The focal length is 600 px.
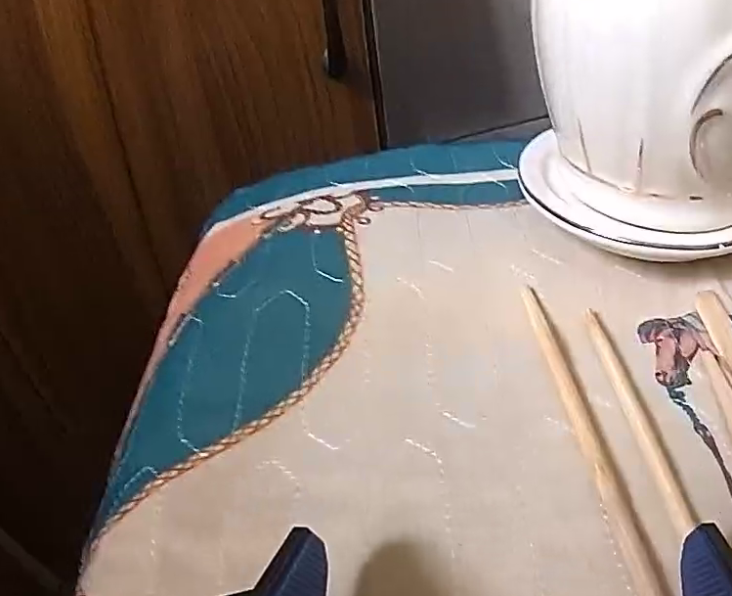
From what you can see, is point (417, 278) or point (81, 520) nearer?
point (417, 278)

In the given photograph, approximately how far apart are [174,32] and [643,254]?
1.073ft

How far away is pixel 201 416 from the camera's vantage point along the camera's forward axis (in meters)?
0.175

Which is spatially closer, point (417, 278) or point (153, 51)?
point (417, 278)

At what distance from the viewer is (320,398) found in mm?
174

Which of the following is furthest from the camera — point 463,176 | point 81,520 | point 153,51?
point 81,520

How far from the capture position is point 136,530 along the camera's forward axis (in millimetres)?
146

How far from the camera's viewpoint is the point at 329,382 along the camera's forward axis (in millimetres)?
177

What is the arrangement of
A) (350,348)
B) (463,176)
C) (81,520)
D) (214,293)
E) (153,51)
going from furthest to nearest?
(81,520), (153,51), (463,176), (214,293), (350,348)

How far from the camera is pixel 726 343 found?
15.8 cm

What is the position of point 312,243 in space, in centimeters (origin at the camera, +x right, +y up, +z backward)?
(-2.1, 2.1, -22.9)

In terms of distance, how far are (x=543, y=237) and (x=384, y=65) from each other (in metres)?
0.267

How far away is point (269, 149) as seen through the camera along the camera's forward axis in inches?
17.00

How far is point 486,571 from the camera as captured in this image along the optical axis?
0.124 metres

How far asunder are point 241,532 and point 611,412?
0.103m

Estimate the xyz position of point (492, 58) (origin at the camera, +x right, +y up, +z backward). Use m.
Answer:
(0.093, 0.198, -0.458)

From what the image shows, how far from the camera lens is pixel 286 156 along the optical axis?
0.439m

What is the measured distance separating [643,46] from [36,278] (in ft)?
1.362

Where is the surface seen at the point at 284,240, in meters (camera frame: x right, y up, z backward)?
(-0.032, 0.023, -0.235)

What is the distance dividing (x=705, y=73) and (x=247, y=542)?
17.0 centimetres

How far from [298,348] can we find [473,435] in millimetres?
64

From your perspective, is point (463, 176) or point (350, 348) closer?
point (350, 348)

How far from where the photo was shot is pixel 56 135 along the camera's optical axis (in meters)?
0.360
